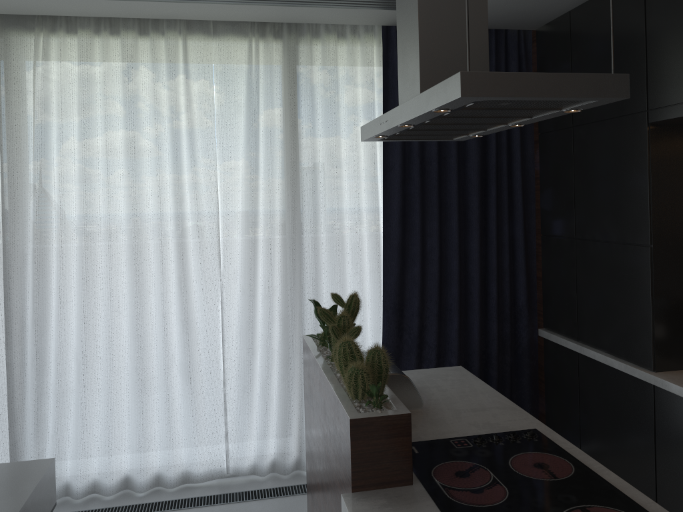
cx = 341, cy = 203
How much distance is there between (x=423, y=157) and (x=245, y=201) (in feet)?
3.49

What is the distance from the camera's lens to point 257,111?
10.7 feet

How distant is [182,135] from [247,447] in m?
1.77

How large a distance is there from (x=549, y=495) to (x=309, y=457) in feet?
3.91

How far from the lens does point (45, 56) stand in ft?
10.1

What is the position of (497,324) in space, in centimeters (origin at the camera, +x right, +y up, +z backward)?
(92, -72, -349)

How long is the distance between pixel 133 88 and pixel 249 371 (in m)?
1.66

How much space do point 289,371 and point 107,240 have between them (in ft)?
4.03

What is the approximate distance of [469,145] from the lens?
348 cm

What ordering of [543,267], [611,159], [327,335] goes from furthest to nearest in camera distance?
1. [543,267]
2. [611,159]
3. [327,335]

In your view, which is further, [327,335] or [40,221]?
[40,221]

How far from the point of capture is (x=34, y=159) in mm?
3043

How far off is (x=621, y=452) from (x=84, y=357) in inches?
108

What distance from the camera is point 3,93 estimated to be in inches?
121

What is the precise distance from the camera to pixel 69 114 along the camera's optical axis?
10.4 feet

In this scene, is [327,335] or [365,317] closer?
[327,335]

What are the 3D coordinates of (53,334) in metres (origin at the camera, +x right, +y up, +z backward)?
(-1.54, -0.70, -3.14)

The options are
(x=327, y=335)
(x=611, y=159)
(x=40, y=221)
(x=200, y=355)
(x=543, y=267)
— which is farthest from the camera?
(x=543, y=267)

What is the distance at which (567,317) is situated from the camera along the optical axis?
3.27m

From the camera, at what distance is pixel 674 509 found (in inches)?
98.9

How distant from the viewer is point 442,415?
2180 mm

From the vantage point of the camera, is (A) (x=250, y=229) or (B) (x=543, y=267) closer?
(A) (x=250, y=229)

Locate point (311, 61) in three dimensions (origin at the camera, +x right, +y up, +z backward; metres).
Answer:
(-0.17, 0.81, -3.36)
